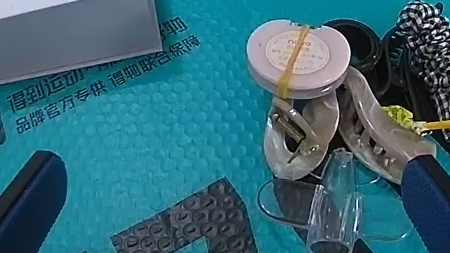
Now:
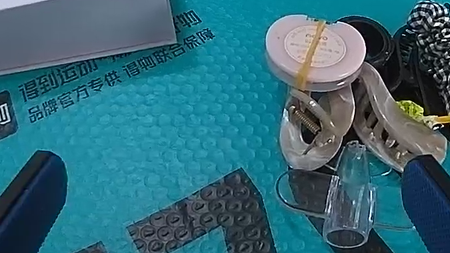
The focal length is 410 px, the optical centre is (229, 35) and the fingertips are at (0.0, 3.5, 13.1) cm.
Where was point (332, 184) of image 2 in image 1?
[316, 194]
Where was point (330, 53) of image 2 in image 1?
[313, 59]
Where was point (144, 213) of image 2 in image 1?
[127, 223]
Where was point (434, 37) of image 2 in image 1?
[424, 39]
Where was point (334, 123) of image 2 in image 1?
[316, 132]
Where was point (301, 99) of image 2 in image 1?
[281, 108]
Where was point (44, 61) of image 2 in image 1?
[31, 71]
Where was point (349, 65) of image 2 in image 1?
[332, 71]
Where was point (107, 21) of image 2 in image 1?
[92, 30]
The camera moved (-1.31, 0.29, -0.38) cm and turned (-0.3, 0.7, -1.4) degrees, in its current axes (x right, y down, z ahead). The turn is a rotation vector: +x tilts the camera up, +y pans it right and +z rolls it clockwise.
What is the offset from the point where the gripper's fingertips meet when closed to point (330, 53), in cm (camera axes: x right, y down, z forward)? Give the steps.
Same point in image 1: (313, 59)
Lens distortion: small
Corrected for the turn = (313, 59) rotated by (0.3, -0.7, 1.4) degrees = (307, 59)
Parallax in x = 307 - 330 = -23 px
Pixels from centre = 307 - 229 = 78 px
Depth = (focal length × move right - pixels from centre × move ahead) / parallax = (410 × (-1.31) - 78 × (-0.38)) / (-23) = (-537.1 - (-29.64)) / (-23) = -507.46 / (-23) = 22.1 cm
Right of the camera = (x - centre x) × depth / focal length = (330 - 229) × 22.1 / 410 = 5.4 cm
Down from the camera = (y - centre y) × depth / focal length = (53 - 35) × 22.1 / 410 = 1.0 cm
Offset = (right, down, depth) - fingertips = (5.4, 1.0, 22.1) - (0.0, 3.5, 13.1) = (5.4, -2.5, 9.0) cm
Between the fingers? no
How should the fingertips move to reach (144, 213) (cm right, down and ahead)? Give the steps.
Same point in image 1: (127, 223)
Lens distortion: too large to triangulate
Estimated depth ≈ 19.8 cm
Right of the camera ≈ -4.5 cm
Down from the camera ≈ 9.3 cm
Offset = (right, down, depth) - fingertips = (-4.5, 9.3, 19.8) - (0.0, 3.5, 13.1) = (-4.5, 5.8, 6.7) cm
Between the fingers? no
